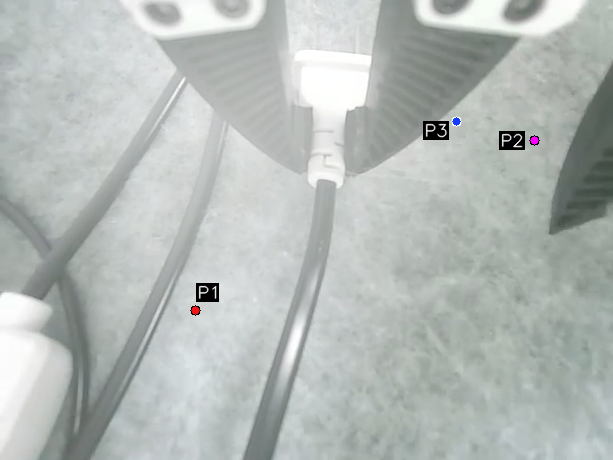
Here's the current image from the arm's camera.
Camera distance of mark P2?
Somewhere near 14.2 cm.
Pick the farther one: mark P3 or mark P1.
I'd go with mark P3.
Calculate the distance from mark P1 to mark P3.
Approximately 10.1 cm.
